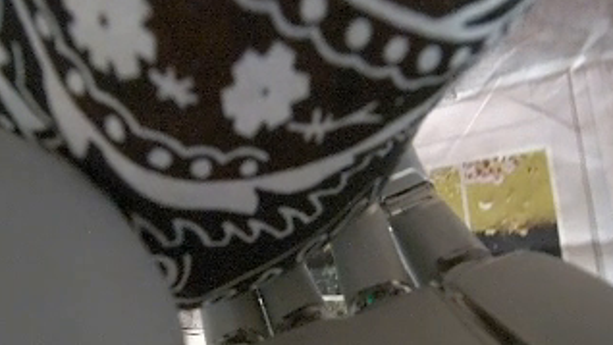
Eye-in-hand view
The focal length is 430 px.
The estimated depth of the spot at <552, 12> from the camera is 46.4cm.
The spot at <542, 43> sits 46.2cm from the camera.
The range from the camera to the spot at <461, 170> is 47.7cm.
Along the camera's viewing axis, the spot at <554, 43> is 45.9cm out.
